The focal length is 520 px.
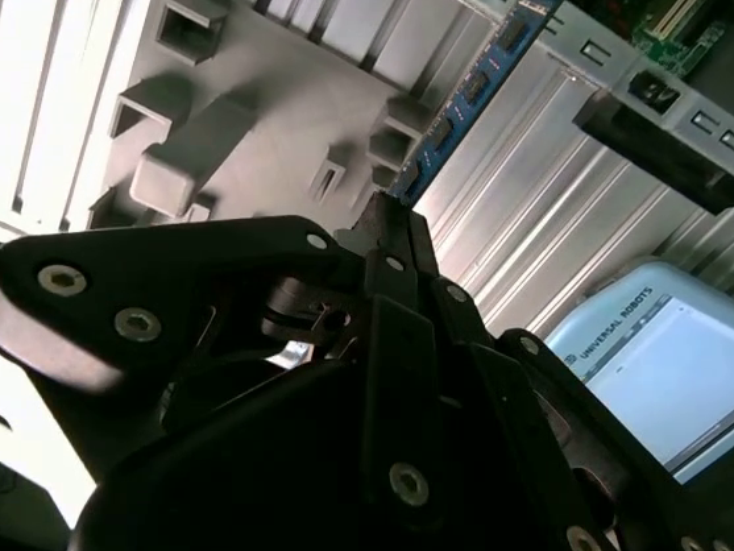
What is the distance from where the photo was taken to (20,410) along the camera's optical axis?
75 millimetres

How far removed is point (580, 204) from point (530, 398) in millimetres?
346

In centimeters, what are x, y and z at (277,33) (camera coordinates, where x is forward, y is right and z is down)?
(34.1, -5.9, -16.0)

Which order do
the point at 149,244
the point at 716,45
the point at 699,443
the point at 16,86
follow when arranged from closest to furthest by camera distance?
the point at 149,244 < the point at 716,45 < the point at 16,86 < the point at 699,443

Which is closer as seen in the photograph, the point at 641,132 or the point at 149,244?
the point at 149,244

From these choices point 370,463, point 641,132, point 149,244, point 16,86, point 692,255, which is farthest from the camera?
point 692,255

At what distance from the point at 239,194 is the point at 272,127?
0.199ft

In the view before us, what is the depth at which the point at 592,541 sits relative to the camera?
0.071 m

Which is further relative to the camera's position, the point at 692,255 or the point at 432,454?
the point at 692,255

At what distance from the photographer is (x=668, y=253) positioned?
424mm

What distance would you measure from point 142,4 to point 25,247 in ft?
1.088

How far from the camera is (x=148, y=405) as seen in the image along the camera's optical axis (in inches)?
2.92

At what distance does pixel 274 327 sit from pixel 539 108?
12.48 inches

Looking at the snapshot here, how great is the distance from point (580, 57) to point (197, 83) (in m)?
0.265

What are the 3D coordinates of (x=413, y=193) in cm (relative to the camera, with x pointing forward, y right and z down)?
(17.2, 1.5, -2.7)

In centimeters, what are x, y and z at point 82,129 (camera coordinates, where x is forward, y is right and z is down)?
(38.7, -21.6, -11.0)

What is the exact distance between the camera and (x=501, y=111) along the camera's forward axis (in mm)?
368

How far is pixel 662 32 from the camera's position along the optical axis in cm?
31.3

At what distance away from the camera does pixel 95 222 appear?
1.281 ft

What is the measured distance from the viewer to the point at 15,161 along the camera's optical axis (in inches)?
15.87

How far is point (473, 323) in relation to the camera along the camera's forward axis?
12.3cm

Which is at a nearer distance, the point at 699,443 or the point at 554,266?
the point at 554,266

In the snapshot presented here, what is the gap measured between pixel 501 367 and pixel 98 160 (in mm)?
395
